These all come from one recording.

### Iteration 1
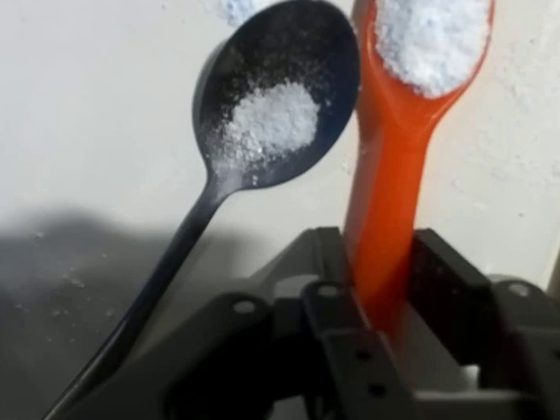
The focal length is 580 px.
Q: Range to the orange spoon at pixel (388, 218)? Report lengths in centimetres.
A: 15.6

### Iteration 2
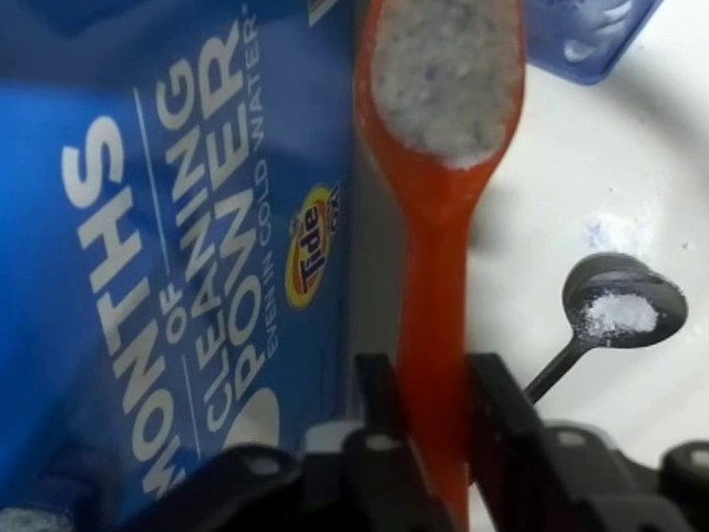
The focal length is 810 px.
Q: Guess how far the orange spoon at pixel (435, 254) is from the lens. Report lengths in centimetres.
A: 16.5
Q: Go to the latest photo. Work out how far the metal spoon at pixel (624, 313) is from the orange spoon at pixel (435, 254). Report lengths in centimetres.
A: 17.7
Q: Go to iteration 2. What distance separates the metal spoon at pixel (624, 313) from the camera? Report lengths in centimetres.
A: 31.9
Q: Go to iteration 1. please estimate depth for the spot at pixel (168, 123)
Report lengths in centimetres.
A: 16.6
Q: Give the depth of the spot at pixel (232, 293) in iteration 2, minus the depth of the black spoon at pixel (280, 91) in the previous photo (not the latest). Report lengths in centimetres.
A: 8.7
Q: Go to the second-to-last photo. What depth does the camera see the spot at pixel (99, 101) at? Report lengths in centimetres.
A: 16.5
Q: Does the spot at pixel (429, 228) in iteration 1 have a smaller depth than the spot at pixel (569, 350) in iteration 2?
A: Yes.
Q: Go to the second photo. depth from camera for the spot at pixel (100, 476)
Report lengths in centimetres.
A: 19.6
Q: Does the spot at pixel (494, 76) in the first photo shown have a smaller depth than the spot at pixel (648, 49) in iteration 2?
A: Yes.
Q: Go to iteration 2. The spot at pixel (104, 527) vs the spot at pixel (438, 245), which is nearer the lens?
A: spot at pixel (438, 245)
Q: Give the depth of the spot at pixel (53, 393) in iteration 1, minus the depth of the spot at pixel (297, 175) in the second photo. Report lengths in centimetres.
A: -9.1
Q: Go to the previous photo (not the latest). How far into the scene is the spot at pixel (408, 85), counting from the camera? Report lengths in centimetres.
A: 15.1
